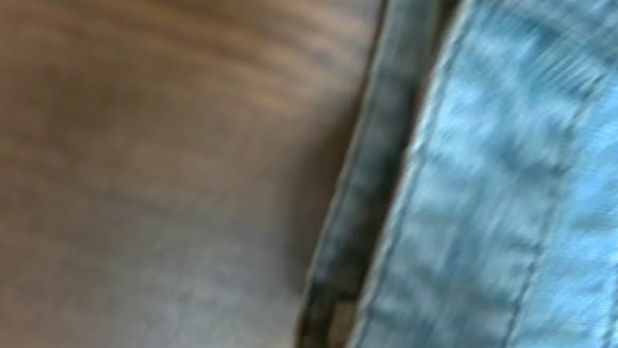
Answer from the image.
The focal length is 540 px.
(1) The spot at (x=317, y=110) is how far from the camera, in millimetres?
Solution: It's about 165 millimetres away.
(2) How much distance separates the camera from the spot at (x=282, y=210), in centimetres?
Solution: Looks like 17.4 centimetres.
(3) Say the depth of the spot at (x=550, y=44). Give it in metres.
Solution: Its depth is about 0.114 metres.
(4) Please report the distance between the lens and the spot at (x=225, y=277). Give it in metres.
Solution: The spot at (x=225, y=277) sits about 0.181 metres away.
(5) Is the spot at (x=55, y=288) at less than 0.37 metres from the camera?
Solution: Yes.
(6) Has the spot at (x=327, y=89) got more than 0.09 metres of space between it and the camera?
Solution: Yes.
